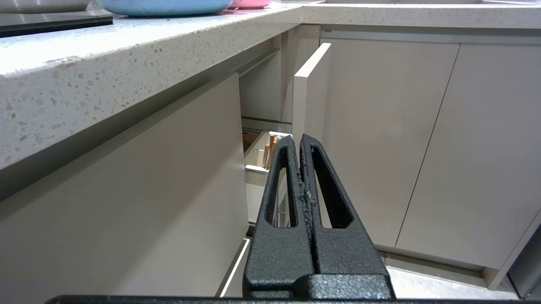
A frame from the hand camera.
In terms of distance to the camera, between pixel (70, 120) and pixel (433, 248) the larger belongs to pixel (433, 248).
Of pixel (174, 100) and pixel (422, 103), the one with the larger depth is pixel (422, 103).
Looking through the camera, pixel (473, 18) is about 55.6 centimeters away.
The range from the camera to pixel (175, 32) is 22.9 centimeters.
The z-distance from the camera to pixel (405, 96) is 69.3 centimeters.
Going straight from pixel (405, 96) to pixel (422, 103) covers 4.5 centimeters.
